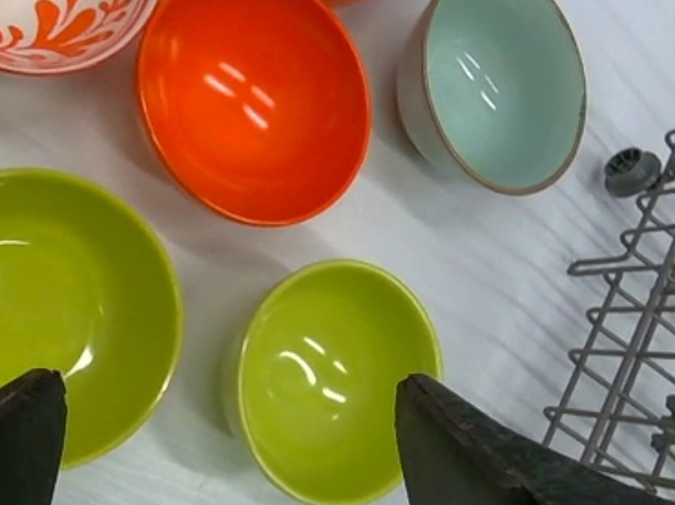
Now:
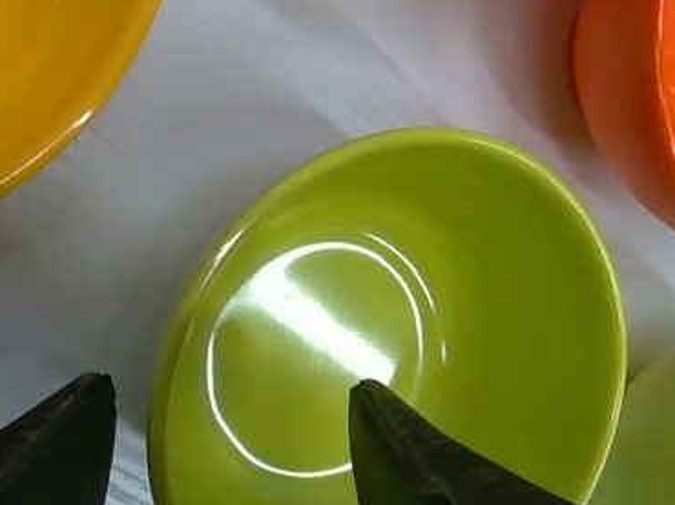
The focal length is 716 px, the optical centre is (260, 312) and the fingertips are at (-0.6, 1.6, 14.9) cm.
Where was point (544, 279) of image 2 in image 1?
[130, 249]
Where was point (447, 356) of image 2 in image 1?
[104, 313]
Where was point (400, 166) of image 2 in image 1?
[16, 193]
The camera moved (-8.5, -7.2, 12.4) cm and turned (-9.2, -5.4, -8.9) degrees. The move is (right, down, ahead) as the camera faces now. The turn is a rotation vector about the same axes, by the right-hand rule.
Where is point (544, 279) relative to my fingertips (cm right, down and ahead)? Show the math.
Same point in image 1: (130, 249)
Lens distortion: small
Corrected for the turn = (130, 249) rotated by (9.2, 5.4, 8.9) degrees = (216, 118)
Shift in x = 216 - 544 = -328 px
Pixels from centre = 216 - 260 = -44 px
Depth = (focal length * move right - pixels from centre * move ahead) / shift = (716 * (-8.5) - (-44) * 12.4) / (-328) = (-6086 - (-545.6)) / (-328) = -5540.4 / (-328) = 16.9 cm
Right of the camera = (x - centre x) * depth / focal length = (544 - 260) * 16.9 / 716 = 6.7 cm
Down from the camera = (y - centre y) * depth / focal length = (279 - 312) * 16.9 / 716 = -0.8 cm
Offset = (right, down, depth) - fingertips = (6.7, -0.8, 16.9) - (-0.6, 1.6, 14.9) = (7.3, -2.4, 2.0) cm
Between the fingers? no
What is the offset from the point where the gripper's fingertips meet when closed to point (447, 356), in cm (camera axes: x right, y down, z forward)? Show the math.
Same point in image 1: (104, 313)
Lens distortion: small
Corrected for the turn = (104, 313) rotated by (9.2, 5.4, 8.9) degrees = (182, 179)
Shift in x = 182 - 447 = -265 px
Pixels from centre = 182 - 260 = -78 px
Depth = (focal length * move right - pixels from centre * move ahead) / shift = (716 * (-8.5) - (-78) * 12.4) / (-265) = (-6086 - (-967.2)) / (-265) = -5118.8 / (-265) = 19.3 cm
Right of the camera = (x - centre x) * depth / focal length = (447 - 260) * 19.3 / 716 = 5.0 cm
Down from the camera = (y - centre y) * depth / focal length = (356 - 312) * 19.3 / 716 = 1.2 cm
Offset = (right, down, depth) - fingertips = (5.0, 1.2, 19.3) - (-0.6, 1.6, 14.9) = (5.6, -0.4, 4.4) cm
Between the fingers? no
